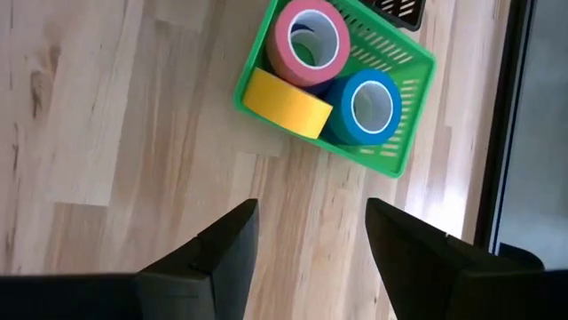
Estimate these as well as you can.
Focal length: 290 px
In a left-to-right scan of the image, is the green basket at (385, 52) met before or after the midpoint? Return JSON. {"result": "after"}
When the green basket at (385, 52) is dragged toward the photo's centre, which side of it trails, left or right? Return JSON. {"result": "right"}
